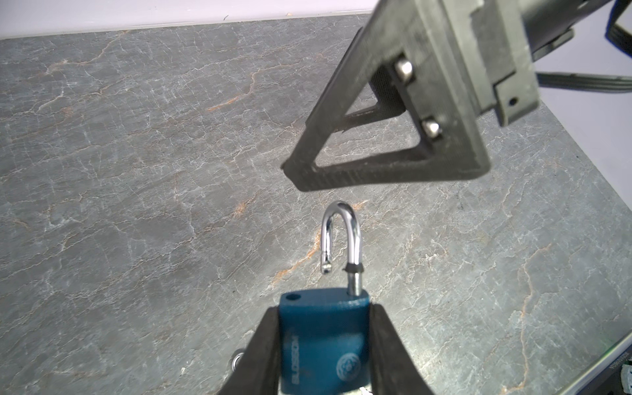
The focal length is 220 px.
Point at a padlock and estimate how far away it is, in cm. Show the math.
Location: (323, 316)
Opposite edges: (280, 298), (369, 297)
Apparent size = √((369 - 280)² + (298 - 297)²) = 89 px
True size ≈ 3.6 cm
Distance = focal length · true size / apparent size = 220 · 3.6 / 89 = 8.9 cm
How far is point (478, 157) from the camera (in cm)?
7.7
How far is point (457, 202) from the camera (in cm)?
36.5
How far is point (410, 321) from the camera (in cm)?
28.7
